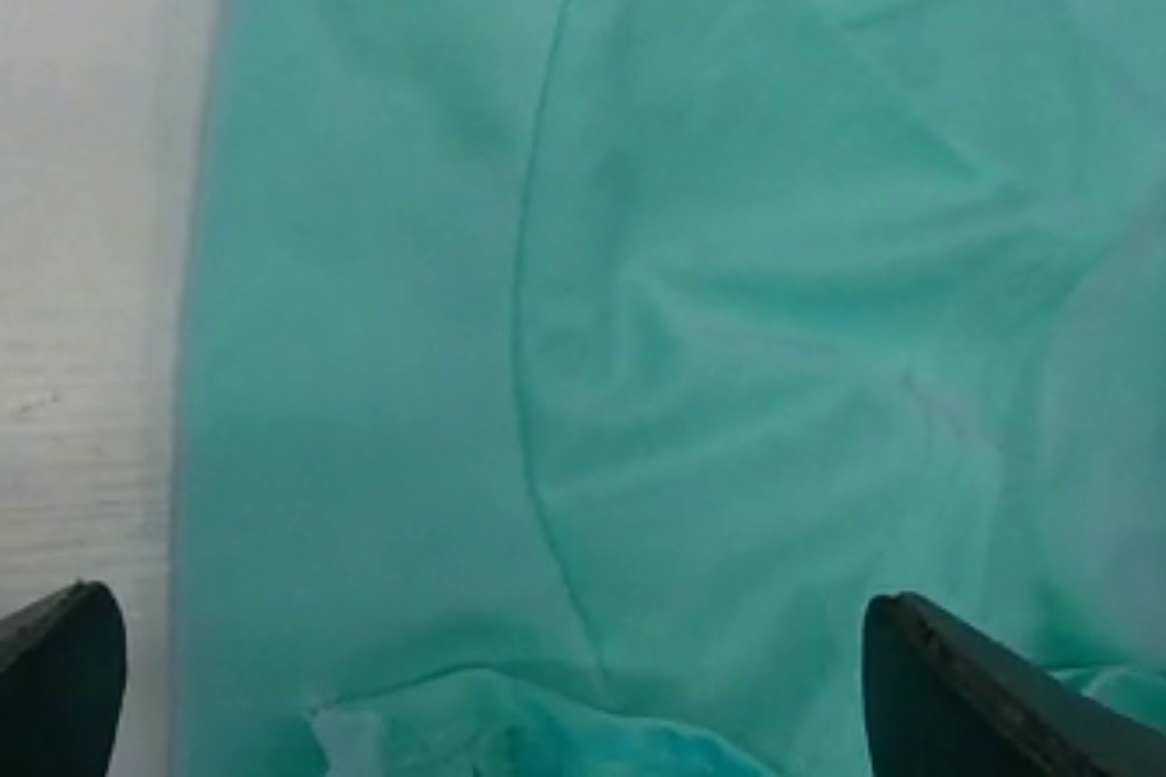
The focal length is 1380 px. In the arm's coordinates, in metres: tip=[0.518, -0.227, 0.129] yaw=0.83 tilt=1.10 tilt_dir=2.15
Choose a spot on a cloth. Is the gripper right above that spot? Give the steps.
Cloth: at (702, 260)
Spot straight below the gripper: (266, 636)
Error right in the picture ~ 0.087 m
Error up in the picture ~ 0.078 m
Picture right, in the arm's axes = (cos(yaw), sin(yaw)) = (cos(0.83), sin(0.83)) = (0.675, 0.738)
Picture up, in the arm's axes = (-sin(yaw), cos(yaw)) = (-0.738, 0.675)
Move = error right * picture right + error up * picture up = 0.087 * (0.675, 0.738) + 0.078 * (-0.738, 0.675) = (0.001, 0.117) m
Goal = tip + move = (0.518, -0.227) + (0.001, 0.117) = (0.519, -0.110) m
Distance to move = sqrt(0.001**2 + 0.117**2) = 0.117 m
Lined up (within 0.02 m)? 0.117 >= 0.02, so no
